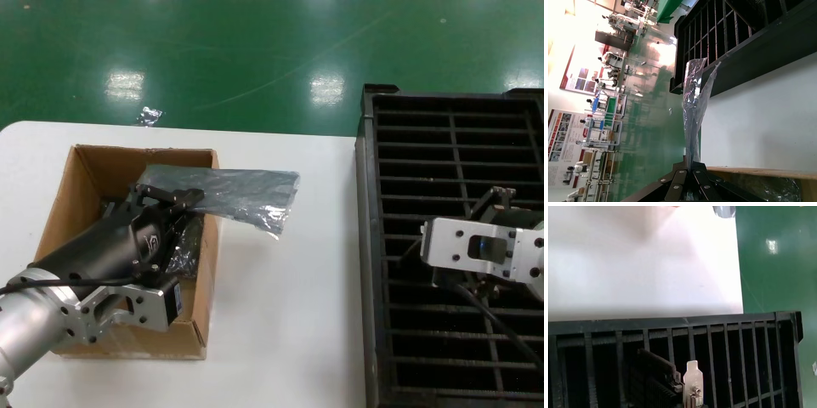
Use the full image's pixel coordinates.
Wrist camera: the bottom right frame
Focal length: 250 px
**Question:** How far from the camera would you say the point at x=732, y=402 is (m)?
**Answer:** Roughly 0.416 m from the viewpoint.

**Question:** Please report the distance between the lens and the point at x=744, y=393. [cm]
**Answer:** About 43.9 cm from the camera.

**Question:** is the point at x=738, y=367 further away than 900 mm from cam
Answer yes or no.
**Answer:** no

